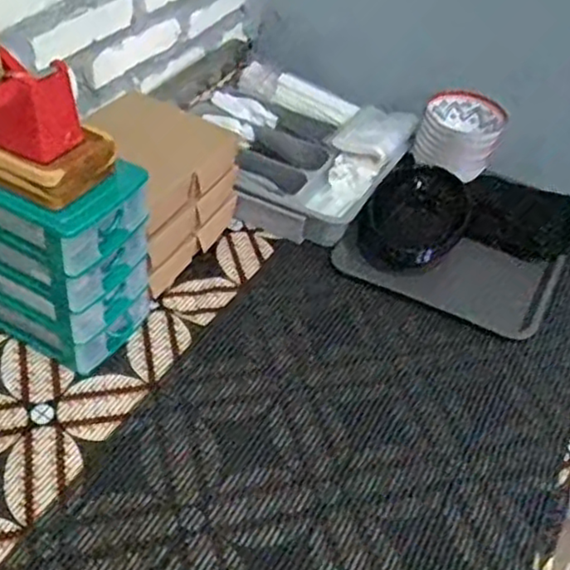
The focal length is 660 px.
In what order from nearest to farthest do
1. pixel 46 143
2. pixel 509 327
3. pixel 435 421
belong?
pixel 46 143, pixel 435 421, pixel 509 327

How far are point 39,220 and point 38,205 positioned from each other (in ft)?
0.046

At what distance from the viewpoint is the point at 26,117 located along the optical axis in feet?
1.982

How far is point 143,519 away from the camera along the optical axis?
2.046 feet

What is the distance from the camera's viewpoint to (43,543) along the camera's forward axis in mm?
591

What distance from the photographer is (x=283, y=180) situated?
1.004m

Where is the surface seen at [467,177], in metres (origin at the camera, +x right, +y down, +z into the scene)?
(0.275, -0.159, 1.063)

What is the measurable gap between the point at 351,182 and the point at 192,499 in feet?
1.813

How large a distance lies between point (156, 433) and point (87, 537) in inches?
5.36

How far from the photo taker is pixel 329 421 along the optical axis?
0.743 metres

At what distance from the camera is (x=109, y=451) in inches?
26.63

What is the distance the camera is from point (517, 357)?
32.92 inches

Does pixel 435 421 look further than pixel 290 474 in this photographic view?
Yes

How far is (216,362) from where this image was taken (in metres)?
0.781

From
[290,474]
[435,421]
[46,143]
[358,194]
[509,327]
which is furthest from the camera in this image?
[358,194]

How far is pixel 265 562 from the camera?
1.984ft

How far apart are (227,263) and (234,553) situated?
0.420 m

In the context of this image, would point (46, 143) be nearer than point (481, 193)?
Yes

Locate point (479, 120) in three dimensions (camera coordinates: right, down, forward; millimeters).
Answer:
(292, -244, 1072)

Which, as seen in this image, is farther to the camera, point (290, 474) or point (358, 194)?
point (358, 194)

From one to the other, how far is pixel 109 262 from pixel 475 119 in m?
0.648

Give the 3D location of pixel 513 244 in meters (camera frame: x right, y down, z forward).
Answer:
(0.336, -0.054, 1.024)

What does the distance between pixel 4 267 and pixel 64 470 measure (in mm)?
228
